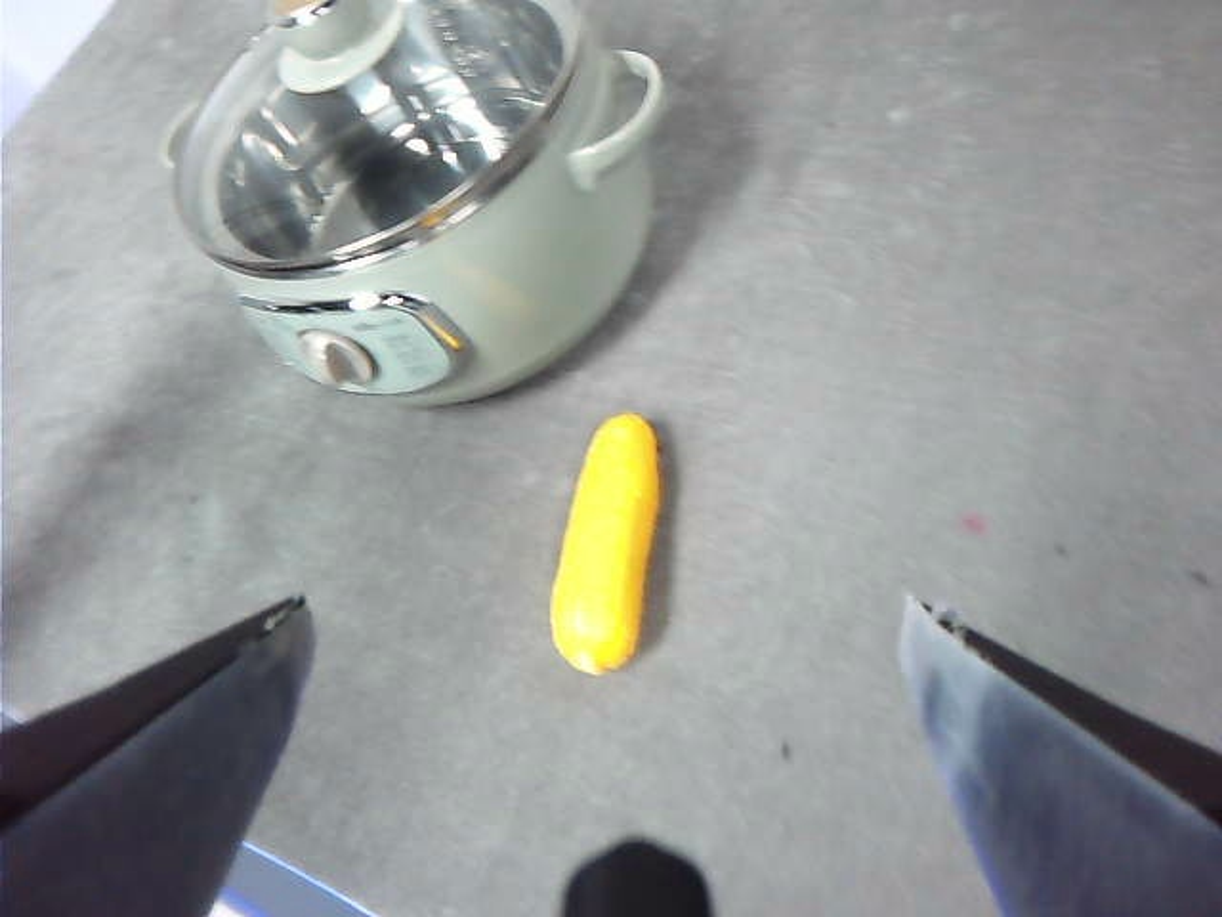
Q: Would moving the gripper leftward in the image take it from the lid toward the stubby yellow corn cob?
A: no
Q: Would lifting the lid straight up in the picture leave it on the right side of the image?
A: no
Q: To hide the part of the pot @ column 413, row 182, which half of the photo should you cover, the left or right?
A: left
